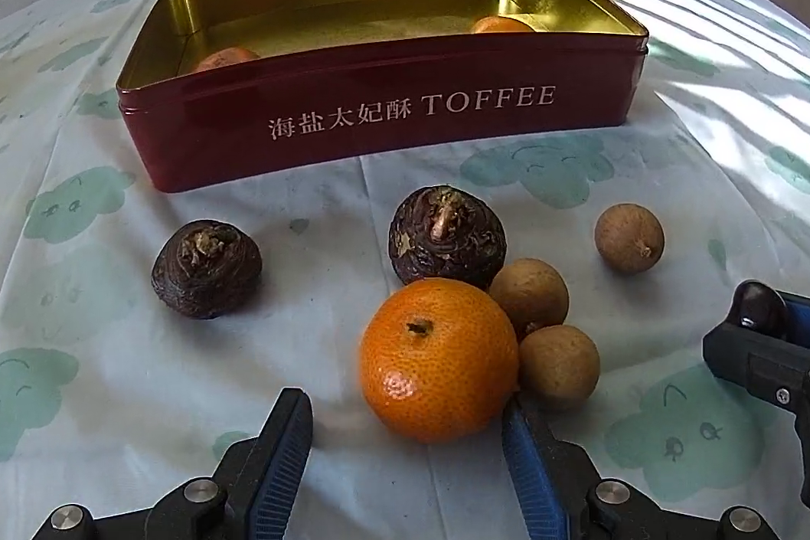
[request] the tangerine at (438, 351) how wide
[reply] roughly 3.8 centimeters
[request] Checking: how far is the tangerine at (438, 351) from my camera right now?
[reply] Maybe 10.3 centimeters.
